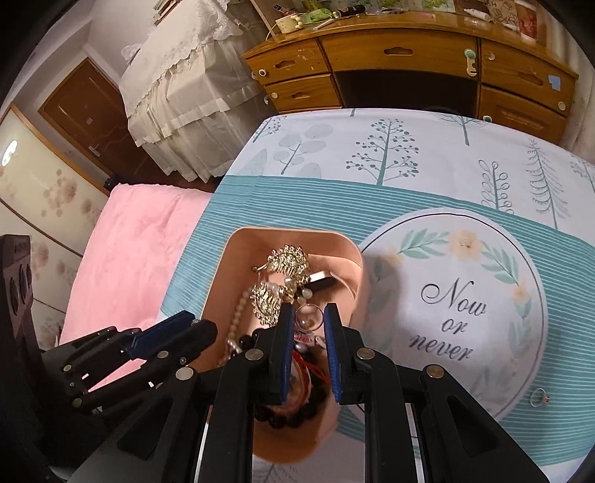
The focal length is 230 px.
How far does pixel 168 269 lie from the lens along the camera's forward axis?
50.1cm

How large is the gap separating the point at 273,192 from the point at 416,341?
0.228 meters

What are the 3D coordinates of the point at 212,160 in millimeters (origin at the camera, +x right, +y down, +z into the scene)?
(-615, -615, 1285)

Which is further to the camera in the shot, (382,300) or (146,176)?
(146,176)

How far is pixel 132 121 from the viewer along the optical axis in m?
1.202

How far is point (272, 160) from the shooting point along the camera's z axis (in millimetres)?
304

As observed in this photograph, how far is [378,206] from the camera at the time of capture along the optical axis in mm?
212

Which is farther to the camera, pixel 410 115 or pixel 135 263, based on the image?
pixel 135 263

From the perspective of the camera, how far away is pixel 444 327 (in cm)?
14.8

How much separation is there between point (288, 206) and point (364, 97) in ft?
2.276

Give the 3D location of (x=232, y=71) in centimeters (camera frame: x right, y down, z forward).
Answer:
(-33.3, -81.7, 71.8)

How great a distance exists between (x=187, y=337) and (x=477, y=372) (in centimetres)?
20.9

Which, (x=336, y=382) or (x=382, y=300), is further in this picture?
(x=382, y=300)

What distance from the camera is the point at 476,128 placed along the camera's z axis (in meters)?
0.201

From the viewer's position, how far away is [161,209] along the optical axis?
64.3 cm

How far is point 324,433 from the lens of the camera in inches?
4.43

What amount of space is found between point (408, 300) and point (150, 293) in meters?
0.609
